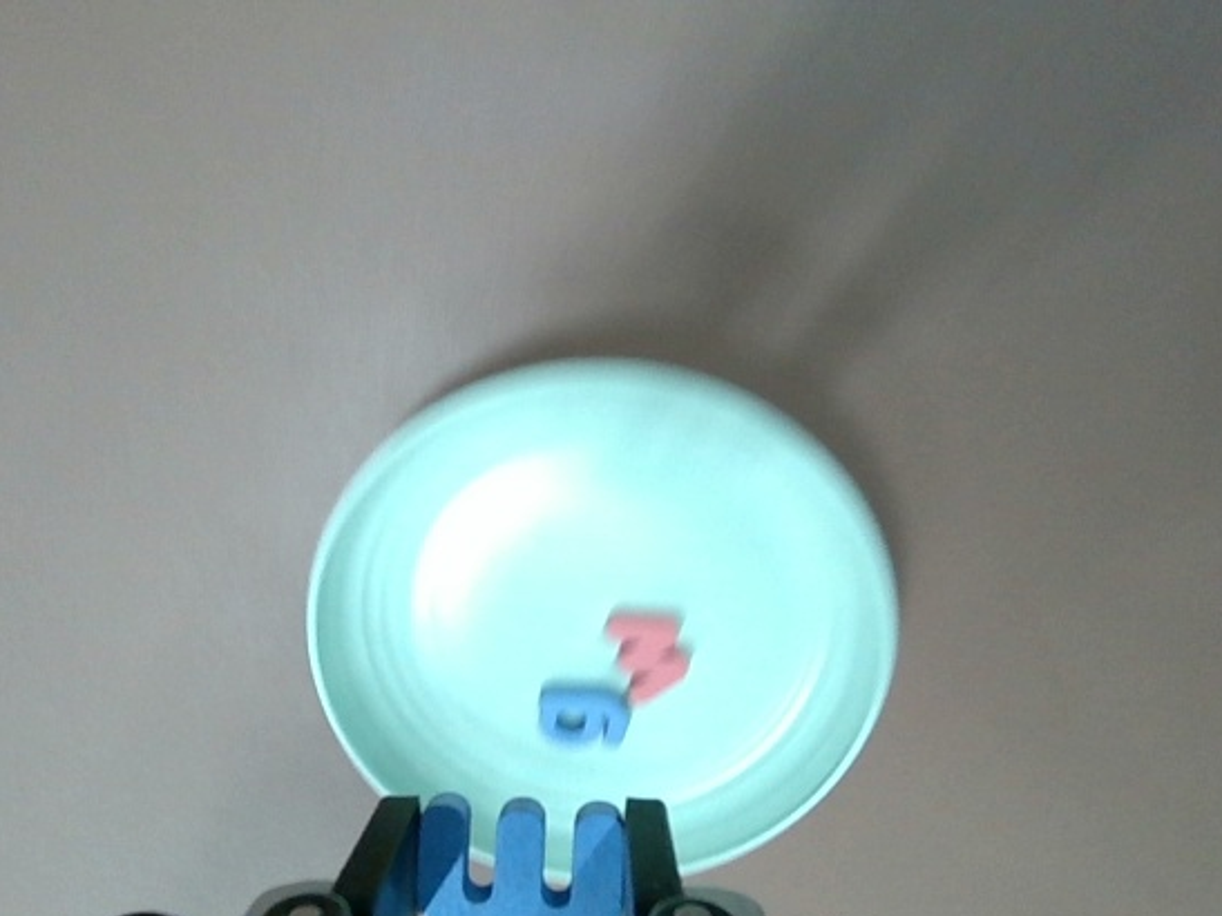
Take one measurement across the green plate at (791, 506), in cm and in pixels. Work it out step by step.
Actual size ≈ 19.7 cm
Edges: (309, 636), (893, 600)
Size in pixels = √((893 − 309)² + (636 − 600)²) = 585 px
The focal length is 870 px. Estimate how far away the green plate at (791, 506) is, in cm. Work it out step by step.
Depth = focal length × actual size / size in pixels = 870 × 19.7 / 585 = 29.3 cm
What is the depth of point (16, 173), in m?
0.269
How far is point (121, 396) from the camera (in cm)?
29.6
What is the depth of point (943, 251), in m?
0.264
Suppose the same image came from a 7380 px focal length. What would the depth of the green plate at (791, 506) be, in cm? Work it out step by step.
Depth = focal length × actual size / size in pixels = 7380 × 19.7 / 585 = 248.5 cm
